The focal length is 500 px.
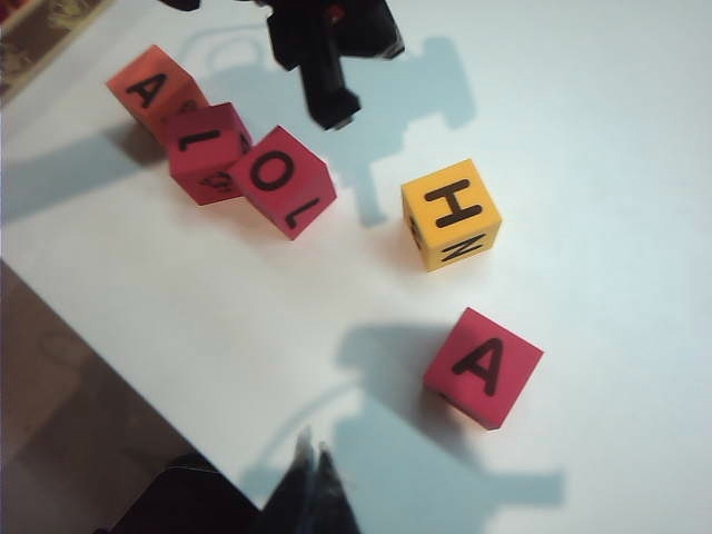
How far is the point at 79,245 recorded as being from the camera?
40.6 cm

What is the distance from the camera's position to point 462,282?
0.361 m

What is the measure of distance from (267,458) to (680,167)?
14.08 inches

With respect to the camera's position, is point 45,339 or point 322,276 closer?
point 322,276

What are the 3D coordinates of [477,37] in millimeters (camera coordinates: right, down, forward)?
(97, -192, 429)

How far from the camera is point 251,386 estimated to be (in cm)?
35.4

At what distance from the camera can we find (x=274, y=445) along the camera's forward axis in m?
0.339

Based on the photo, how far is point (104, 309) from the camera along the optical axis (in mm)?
385

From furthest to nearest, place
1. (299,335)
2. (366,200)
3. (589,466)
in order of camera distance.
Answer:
(366,200) → (299,335) → (589,466)

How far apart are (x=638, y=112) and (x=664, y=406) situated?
0.713 feet

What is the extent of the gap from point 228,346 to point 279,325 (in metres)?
0.040

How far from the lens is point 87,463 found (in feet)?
3.578

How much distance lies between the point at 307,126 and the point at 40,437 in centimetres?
108.5

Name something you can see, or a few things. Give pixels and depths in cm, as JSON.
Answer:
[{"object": "blocks", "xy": [267, 171], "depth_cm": 35.0}, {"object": "yellow block", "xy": [452, 214], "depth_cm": 32.5}]

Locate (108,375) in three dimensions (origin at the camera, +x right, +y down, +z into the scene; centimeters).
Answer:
(-57.0, 24.7, 114.3)

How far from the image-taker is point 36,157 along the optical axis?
44.0 cm

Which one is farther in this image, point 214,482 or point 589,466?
point 214,482

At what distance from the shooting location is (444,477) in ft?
1.054
